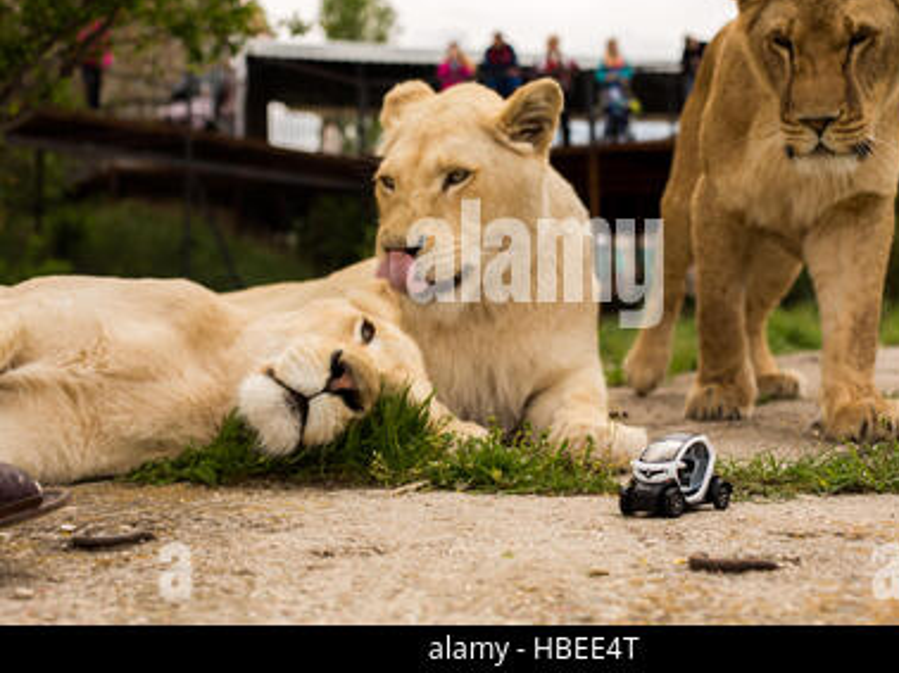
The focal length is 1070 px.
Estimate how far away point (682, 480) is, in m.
2.89
